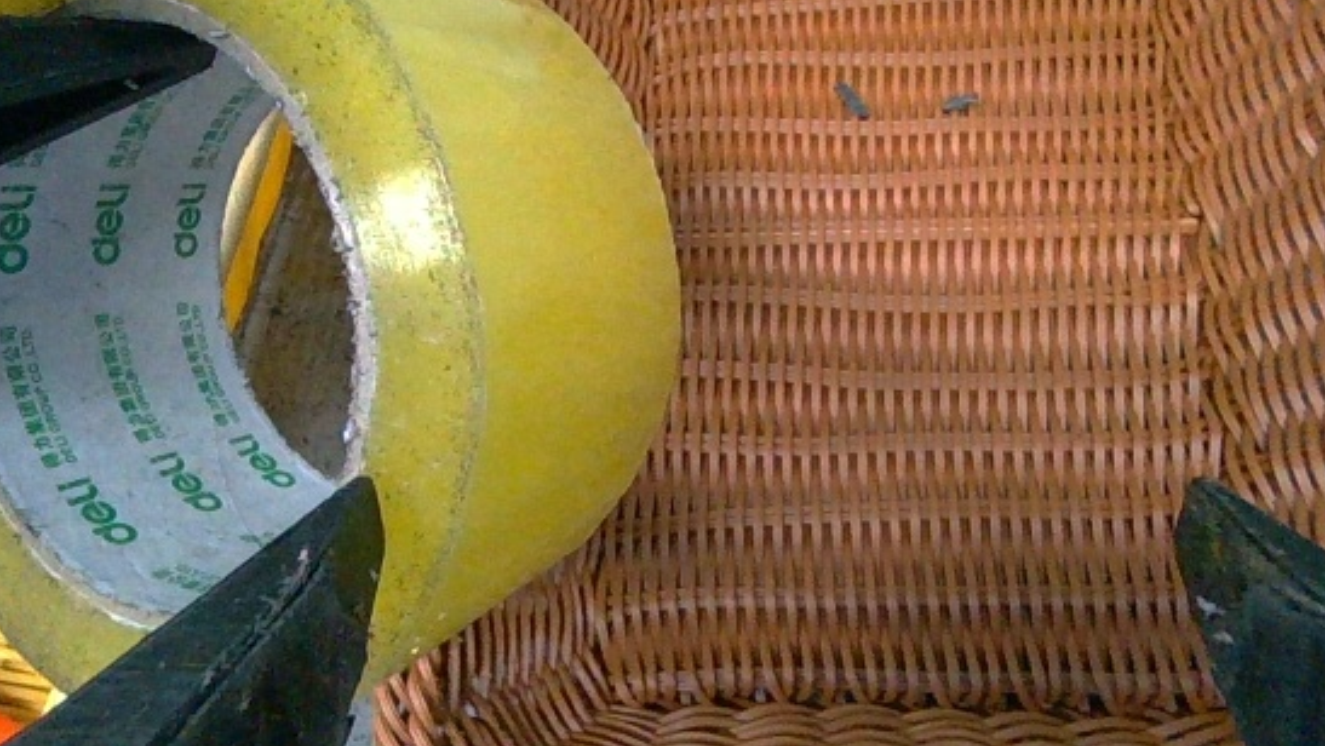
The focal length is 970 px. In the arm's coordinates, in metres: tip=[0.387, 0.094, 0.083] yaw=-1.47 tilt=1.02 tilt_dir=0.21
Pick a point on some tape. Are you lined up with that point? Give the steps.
Tape: pixel (102, 463)
Where the gripper would land if lowered straight down: (818, 673)
Offset right in the picture ~ -0.103 m
Offset up in the picture ~ 0.016 m
Picture right, in the arm's axes = (cos(yaw), sin(yaw)) = (cos(-1.47), sin(-1.47)) = (0.101, -0.995)
Picture up, in the arm's axes = (-sin(yaw), cos(yaw)) = (0.995, 0.101)
Move = offset right * picture right + offset up * picture up = -0.103 * (0.101, -0.995) + 0.016 * (0.995, 0.101) = (0.006, 0.104) m
New position = tip + move = (0.387, 0.094) + (0.006, 0.104) = (0.393, 0.198) m
Distance to move = sqrt(0.006**2 + 0.104**2) = 0.104 m
Lined up (within 0.02 m)? 0.104 >= 0.02, so no
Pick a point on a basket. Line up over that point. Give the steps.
Basket: pixel (1120, 253)
Where the gripper would land if lowered straight down: (818, 673)
Offset right in the picture ~ 0.093 m
Offset up in the picture ~ 0.111 m
Picture right, in the arm's axes = (cos(yaw), sin(yaw)) = (cos(-1.47), sin(-1.47)) = (0.101, -0.995)
Picture up, in the arm's axes = (-sin(yaw), cos(yaw)) = (0.995, 0.101)
Move = offset right * picture right + offset up * picture up = 0.093 * (0.101, -0.995) + 0.111 * (0.995, 0.101) = (0.120, -0.081) m
New position = tip + move = (0.387, 0.094) + (0.120, -0.081) = (0.507, 0.013) m
Distance to move = sqrt(0.120**2 + (-0.081)**2) = 0.145 m
Lined up before moving (within 0.02 m)? 0.145 >= 0.02, so no
